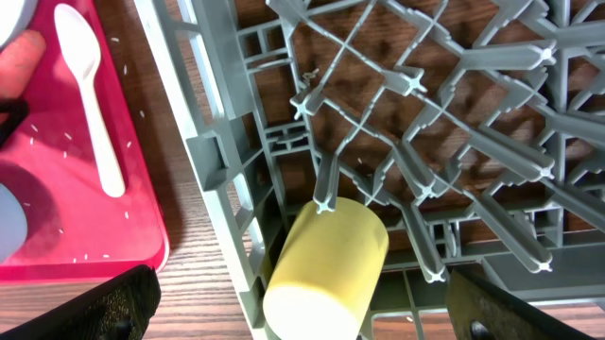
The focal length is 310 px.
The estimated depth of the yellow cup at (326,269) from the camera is 17.7 centimetres.
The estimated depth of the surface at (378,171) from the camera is 23.5 centimetres.
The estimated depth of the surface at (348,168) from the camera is 24.1 centimetres.
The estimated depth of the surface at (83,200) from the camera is 29.9 centimetres.
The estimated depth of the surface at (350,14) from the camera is 20.9 centimetres.
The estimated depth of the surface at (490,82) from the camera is 21.3 centimetres.
